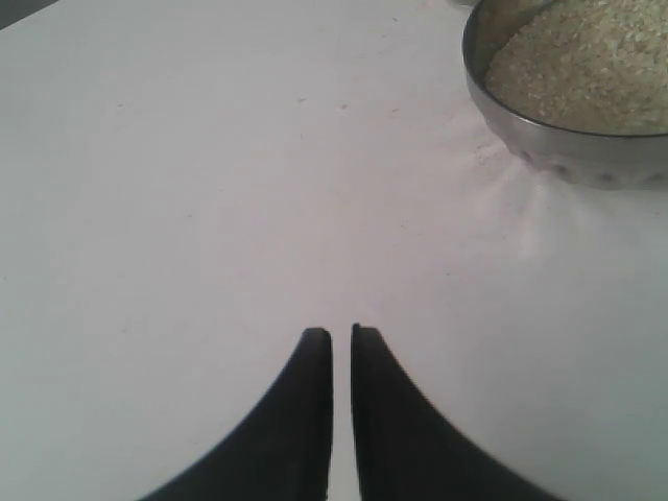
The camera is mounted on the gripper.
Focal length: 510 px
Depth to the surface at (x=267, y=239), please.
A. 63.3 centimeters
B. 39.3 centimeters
B. 39.3 centimeters
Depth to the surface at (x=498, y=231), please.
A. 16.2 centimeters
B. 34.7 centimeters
B. 34.7 centimeters
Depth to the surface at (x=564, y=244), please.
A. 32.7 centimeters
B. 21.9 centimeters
A. 32.7 centimeters
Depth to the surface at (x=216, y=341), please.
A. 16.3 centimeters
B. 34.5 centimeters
B. 34.5 centimeters
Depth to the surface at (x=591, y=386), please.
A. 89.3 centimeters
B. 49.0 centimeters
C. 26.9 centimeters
C. 26.9 centimeters
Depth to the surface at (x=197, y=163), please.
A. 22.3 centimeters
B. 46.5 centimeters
B. 46.5 centimeters
